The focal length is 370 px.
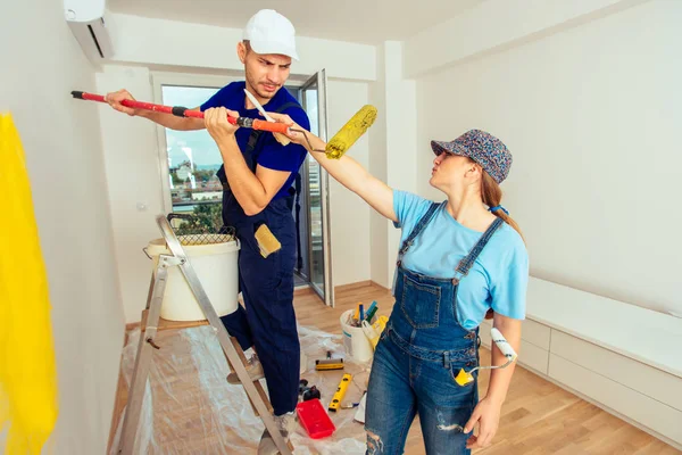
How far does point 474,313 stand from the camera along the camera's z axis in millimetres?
990

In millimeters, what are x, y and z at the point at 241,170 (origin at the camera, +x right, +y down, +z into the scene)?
(-298, -172, 1123)

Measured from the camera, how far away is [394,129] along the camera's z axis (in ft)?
11.2

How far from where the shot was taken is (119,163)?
9.15 feet

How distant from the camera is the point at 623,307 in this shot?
205 cm

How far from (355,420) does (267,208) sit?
1176 millimetres

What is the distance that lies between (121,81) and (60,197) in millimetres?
1921

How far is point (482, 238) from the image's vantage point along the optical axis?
98 cm

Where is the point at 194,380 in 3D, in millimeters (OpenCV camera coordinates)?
(-849, 889, 2180)

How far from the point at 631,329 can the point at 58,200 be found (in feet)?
8.09

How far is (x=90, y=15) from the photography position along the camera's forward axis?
1.68 m

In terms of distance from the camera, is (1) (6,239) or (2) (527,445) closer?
(1) (6,239)

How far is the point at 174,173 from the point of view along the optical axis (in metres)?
3.14

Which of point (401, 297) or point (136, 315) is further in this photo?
point (136, 315)

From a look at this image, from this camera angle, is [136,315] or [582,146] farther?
[136,315]

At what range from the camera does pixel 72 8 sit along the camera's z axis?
64.6 inches

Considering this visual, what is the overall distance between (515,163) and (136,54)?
276cm

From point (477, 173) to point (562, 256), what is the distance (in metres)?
1.75

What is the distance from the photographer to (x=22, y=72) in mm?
926

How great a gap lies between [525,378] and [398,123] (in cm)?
228

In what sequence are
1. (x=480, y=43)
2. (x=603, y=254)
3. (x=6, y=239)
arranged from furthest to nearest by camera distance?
(x=480, y=43) > (x=603, y=254) > (x=6, y=239)

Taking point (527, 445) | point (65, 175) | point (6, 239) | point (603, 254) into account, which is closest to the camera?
point (6, 239)

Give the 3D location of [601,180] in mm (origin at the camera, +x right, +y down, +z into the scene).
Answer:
(1502, -272, 2158)
